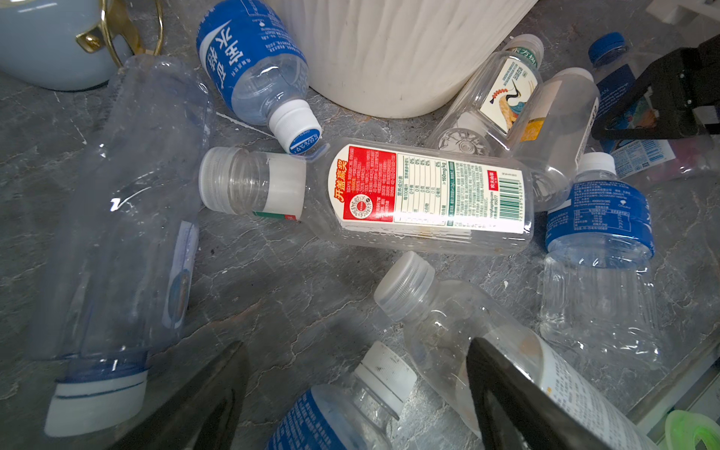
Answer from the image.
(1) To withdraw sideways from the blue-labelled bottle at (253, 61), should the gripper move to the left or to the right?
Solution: right
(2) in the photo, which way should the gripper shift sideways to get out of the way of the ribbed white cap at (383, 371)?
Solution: left
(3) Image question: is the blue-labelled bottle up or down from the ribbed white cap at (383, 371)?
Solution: up
